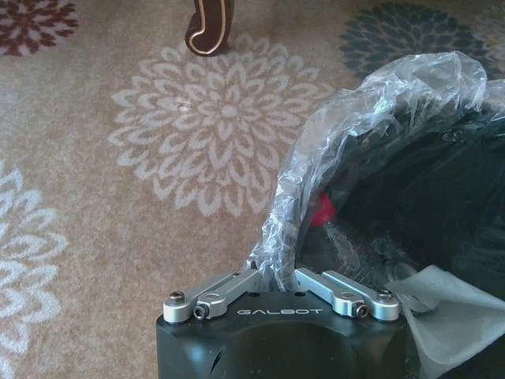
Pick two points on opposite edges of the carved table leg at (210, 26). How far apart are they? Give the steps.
Physical size ≈ 8.5 cm
Edges: (190, 21), (229, 31)
Size in the image = √((229 - 190)² + (31 - 21)²) = 40 px
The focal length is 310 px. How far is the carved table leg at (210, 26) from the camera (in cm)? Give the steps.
Depth = focal length · physical size / size in the image = 310 · 8.5 / 40 = 65.9 cm
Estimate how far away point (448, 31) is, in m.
0.777
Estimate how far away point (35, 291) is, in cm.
46.3
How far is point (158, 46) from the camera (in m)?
0.683
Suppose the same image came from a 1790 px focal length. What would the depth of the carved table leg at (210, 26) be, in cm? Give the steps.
Depth = focal length · physical size / size in the image = 1790 · 8.5 / 40 = 380.4 cm
